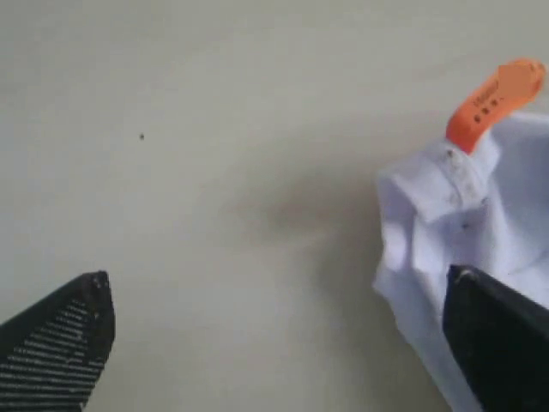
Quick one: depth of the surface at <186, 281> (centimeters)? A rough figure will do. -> 24 centimeters
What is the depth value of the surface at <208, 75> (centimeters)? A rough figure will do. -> 27 centimeters
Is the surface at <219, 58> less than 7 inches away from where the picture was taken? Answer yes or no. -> no
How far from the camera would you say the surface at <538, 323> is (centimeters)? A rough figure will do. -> 8 centimeters
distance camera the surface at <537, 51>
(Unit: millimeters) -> 217 millimeters
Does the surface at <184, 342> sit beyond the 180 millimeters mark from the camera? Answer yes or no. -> yes
